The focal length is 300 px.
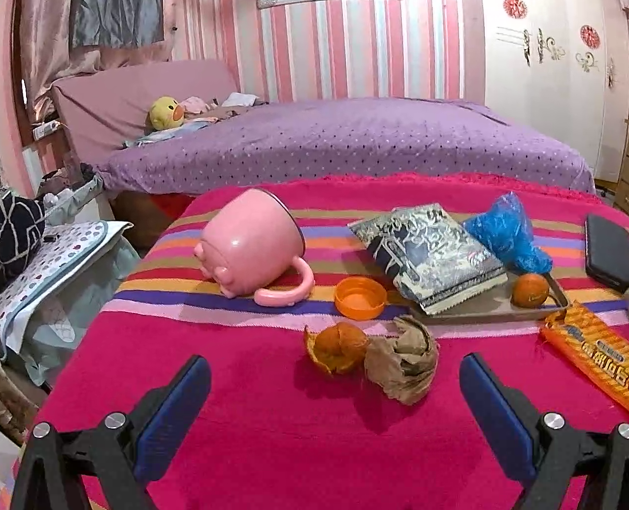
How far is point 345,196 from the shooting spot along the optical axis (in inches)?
14.66

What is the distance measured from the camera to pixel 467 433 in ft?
0.437

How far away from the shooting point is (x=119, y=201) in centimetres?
117.8

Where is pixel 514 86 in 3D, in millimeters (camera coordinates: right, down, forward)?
(1471, -1306, 1663)

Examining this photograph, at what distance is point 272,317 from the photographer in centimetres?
22.9

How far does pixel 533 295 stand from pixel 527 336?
36 millimetres

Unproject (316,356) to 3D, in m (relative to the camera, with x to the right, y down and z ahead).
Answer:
(0.001, 0.062, 0.178)

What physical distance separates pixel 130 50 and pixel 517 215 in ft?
6.862

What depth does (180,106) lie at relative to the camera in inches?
64.66

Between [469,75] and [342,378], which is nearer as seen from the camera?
[342,378]

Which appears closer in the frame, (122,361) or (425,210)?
(122,361)

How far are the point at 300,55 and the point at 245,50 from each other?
55.6 centimetres

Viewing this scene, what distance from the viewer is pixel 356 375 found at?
0.180 m

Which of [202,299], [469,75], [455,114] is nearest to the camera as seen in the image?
[202,299]

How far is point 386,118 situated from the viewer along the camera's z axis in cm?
116.8

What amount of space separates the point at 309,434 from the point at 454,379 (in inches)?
3.79

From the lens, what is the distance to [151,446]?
60 millimetres
